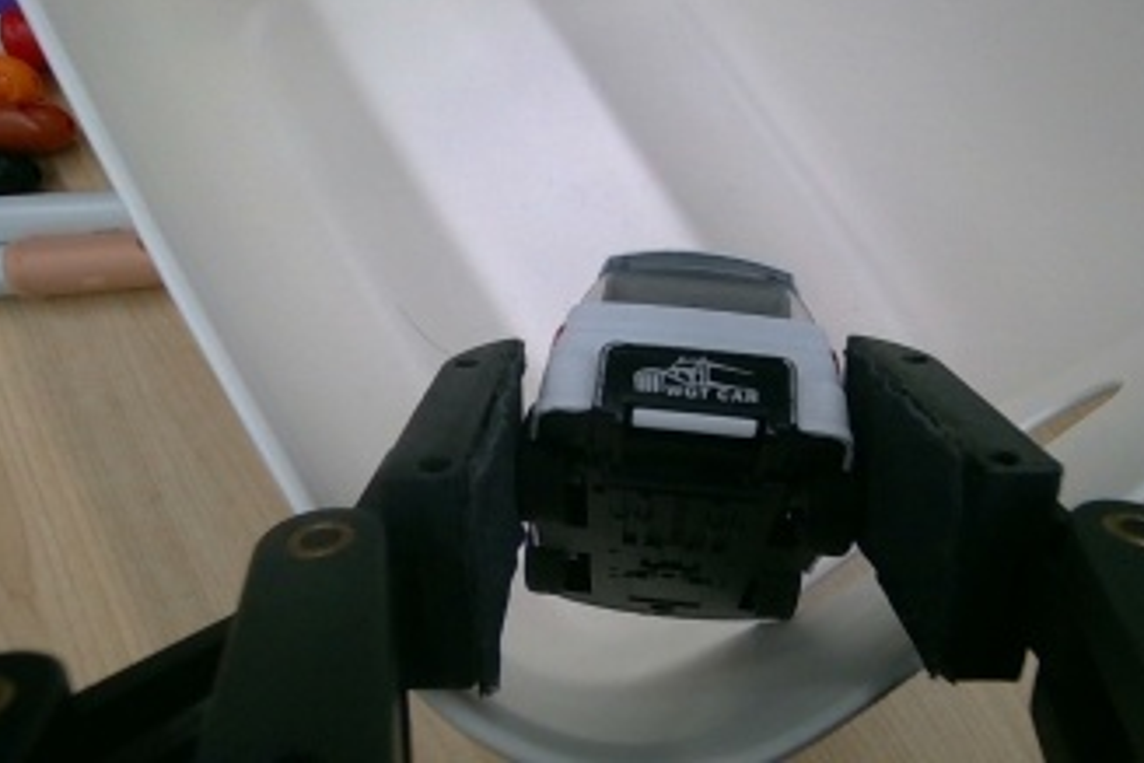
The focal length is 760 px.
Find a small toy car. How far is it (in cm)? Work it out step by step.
Pixel: (687, 491)
Edges: (530, 435), (848, 435)
Span in pixels = 848 - 530 = 318 px
Physical span: about 3.6 cm
Distance from the camera = focal length * physical span / span in pixels = 760 * 3.6 / 318 = 8.6 cm
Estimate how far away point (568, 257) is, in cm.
24.8
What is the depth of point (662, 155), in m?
0.26
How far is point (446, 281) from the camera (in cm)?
24.0
